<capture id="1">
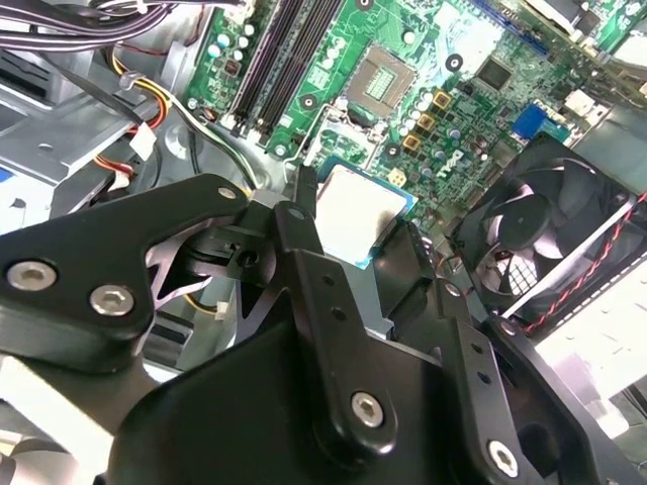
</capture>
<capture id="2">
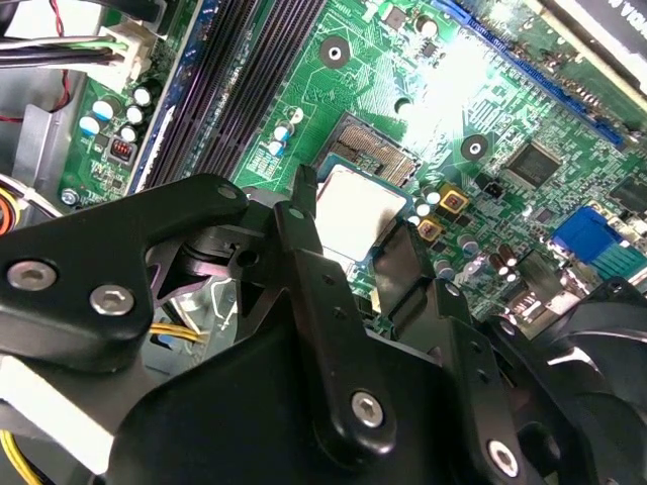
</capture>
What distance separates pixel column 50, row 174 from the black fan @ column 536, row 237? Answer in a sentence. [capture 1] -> Pixel column 50, row 174 and the black fan @ column 536, row 237 are 245 millimetres apart.
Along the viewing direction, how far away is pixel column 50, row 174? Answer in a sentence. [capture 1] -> Pixel column 50, row 174 is at a depth of 173 millimetres.
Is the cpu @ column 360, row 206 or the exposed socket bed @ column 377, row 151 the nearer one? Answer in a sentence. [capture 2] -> Between the cpu @ column 360, row 206 and the exposed socket bed @ column 377, row 151, the lens is nearest to the cpu.
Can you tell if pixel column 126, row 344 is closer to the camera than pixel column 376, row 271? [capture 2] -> yes
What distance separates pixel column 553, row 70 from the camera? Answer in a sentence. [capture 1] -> The z-distance from the camera to pixel column 553, row 70 is 279 millimetres.
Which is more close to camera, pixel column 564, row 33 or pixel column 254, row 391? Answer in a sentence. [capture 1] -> Between pixel column 564, row 33 and pixel column 254, row 391, the one more in the foreground is pixel column 254, row 391.
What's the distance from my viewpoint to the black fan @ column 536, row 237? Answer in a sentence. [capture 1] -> The distance from the camera to the black fan @ column 536, row 237 is 222 millimetres.
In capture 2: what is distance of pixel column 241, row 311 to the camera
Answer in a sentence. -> The distance between the lens and pixel column 241, row 311 is 107 millimetres.
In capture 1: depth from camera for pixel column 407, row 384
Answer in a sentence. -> Pixel column 407, row 384 appears at a camera distance of 82 millimetres.
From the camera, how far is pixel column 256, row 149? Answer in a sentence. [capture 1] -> From where the picture was taken, pixel column 256, row 149 is about 322 millimetres away.
